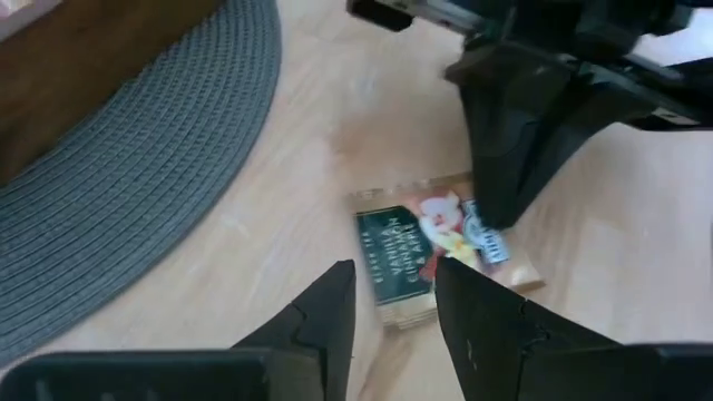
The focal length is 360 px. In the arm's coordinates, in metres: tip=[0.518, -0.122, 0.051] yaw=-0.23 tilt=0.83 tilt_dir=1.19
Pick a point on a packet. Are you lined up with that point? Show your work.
Packet: pixel (419, 224)
Spot straight below the gripper: (362, 303)
Error right in the image ≈ 0.027 m
Error up in the image ≈ 0.038 m
Image right, in the arm's axes = (cos(yaw), sin(yaw)) = (cos(-0.23), sin(-0.23)) = (0.974, -0.228)
Image up, in the arm's axes = (-sin(yaw), cos(yaw)) = (0.228, 0.974)
Move = error right × image right + error up × image up = 0.027 × (0.974, -0.228) + 0.038 × (0.228, 0.974) = (0.035, 0.031) m
Goal = tip + move = (0.518, -0.122) + (0.035, 0.031) = (0.553, -0.091) m
Length of the move = √(0.035² + 0.031²) = 0.047 m
Lined up (within 0.02 m)? 0.047 ≥ 0.02, so no
